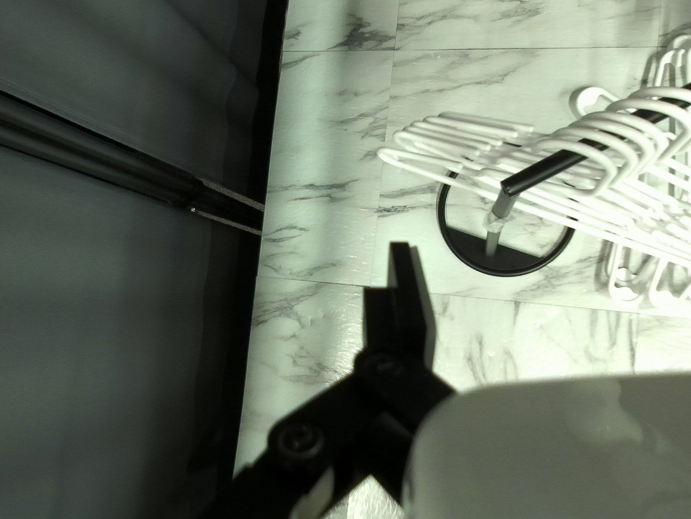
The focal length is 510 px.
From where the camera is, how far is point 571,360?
1.957 ft

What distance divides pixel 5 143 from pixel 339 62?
16.11 inches

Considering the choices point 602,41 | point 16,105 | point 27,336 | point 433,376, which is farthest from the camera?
point 602,41

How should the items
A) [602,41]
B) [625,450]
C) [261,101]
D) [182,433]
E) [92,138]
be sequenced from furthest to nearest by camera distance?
[261,101] > [182,433] > [602,41] > [92,138] > [625,450]

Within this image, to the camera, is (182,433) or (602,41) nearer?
(602,41)

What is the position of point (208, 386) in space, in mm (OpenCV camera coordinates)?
(-211, 197, 812)

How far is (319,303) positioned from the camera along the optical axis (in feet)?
2.221

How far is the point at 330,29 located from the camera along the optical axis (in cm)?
71.4

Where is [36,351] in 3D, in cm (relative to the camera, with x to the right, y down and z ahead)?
(-29.7, 8.9, 50.7)

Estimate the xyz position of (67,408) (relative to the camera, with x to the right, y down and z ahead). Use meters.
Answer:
(-0.288, 0.154, 0.543)

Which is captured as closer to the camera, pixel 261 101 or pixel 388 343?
pixel 388 343

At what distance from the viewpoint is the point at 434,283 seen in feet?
2.113

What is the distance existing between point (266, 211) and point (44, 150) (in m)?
0.276

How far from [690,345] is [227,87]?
0.696 metres

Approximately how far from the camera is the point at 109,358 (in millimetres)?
601

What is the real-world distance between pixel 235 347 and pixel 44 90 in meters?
0.481

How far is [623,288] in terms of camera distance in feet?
1.926

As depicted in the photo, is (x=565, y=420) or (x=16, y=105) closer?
(x=565, y=420)

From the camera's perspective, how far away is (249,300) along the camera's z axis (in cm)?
73.9

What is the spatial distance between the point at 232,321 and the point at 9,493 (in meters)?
0.424

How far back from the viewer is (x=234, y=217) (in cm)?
85.5

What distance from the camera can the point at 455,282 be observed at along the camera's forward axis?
25.12 inches

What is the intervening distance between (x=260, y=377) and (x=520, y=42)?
531 mm
